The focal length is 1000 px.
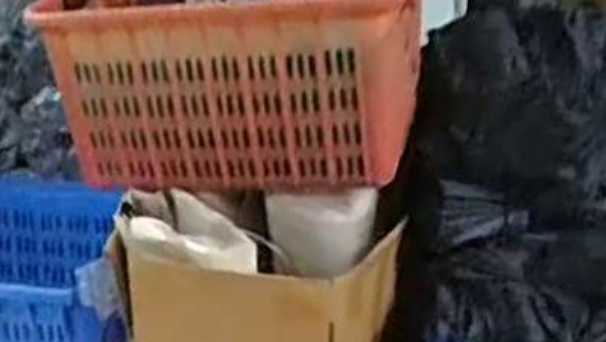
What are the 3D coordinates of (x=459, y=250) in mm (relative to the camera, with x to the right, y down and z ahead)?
(233, 119, 1525)

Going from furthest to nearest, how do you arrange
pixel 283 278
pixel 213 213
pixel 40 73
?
pixel 40 73 > pixel 213 213 > pixel 283 278

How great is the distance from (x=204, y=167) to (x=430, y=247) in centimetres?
36.1

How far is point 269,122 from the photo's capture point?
1.441 metres

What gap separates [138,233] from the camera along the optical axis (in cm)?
138.1

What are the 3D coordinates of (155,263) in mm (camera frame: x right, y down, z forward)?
(-203, 128, 1370)

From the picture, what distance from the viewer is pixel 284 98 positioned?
1428mm

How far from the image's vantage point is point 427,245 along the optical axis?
5.014 feet

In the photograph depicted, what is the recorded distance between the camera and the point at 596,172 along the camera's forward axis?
4.651ft

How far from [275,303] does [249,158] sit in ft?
0.742

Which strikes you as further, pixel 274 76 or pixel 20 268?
pixel 20 268

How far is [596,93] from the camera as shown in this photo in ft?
5.446

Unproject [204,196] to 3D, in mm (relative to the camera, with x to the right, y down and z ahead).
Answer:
(-151, 39, 1527)

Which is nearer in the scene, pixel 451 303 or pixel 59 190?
pixel 451 303

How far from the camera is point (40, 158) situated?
1.851 m

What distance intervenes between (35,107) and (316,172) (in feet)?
2.100

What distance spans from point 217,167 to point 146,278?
0.208m

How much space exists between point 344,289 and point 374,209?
21.7cm

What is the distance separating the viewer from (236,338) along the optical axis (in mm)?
1399

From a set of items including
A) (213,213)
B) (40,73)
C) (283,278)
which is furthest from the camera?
(40,73)

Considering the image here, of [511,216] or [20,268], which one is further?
[20,268]

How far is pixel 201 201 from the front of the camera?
4.993 ft

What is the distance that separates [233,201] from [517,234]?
1.383 feet
